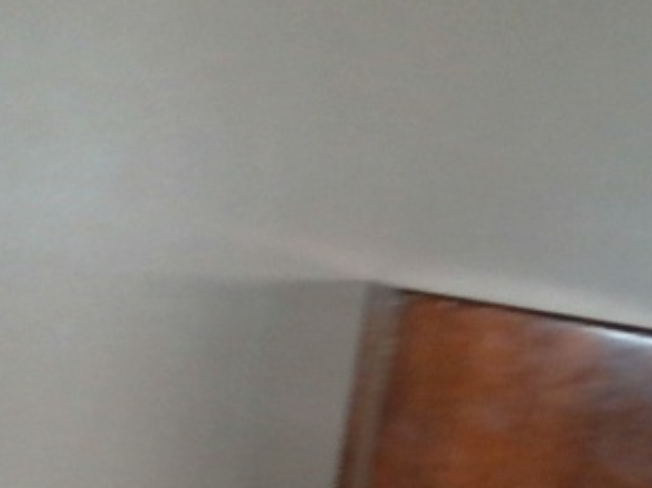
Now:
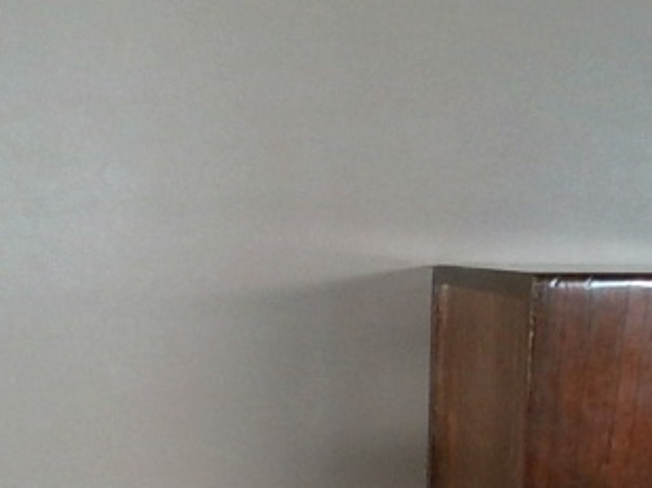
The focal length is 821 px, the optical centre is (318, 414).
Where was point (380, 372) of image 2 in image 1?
[308, 371]
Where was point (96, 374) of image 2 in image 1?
[48, 330]
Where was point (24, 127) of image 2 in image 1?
[18, 97]
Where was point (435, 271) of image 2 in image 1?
[366, 286]
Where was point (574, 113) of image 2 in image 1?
[523, 160]
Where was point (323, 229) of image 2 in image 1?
[274, 231]
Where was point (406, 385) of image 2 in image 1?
[330, 387]
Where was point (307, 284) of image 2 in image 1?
[251, 278]
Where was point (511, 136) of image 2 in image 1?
[461, 172]
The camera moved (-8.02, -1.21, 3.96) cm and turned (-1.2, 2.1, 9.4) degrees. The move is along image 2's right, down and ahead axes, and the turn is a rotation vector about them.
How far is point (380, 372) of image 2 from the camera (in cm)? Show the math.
Match in image 1: (308, 371)
Lens distortion: small
Corrected for the turn = (308, 371) rotated by (1.2, -2.1, -9.4) degrees = (270, 358)
Shift in x = 270 - 380 = -110 px
Pixels from centre = 270 - 318 = -48 px
Depth = (focal length · move right - pixels from centre · move ahead) / shift = (821 · (-8.02) - (-48) · 3.96) / (-110) = (-6584.42 - (-190.08)) / (-110) = -6394.34 / (-110) = 58.1 cm
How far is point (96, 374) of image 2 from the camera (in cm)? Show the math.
Match in image 1: (48, 330)
Lens distortion: small
Corrected for the turn = (48, 330) rotated by (1.2, -2.1, -9.4) degrees = (2, 360)
Shift in x = 2 - 96 = -94 px
Pixels from centre = 2 - 318 = -316 px
Depth = (focal length · move right - pixels from centre · move ahead) / shift = (821 · (-8.02) - (-316) · 3.96) / (-94) = (-6584.42 - (-1251.36)) / (-94) = -5333.06 / (-94) = 56.7 cm
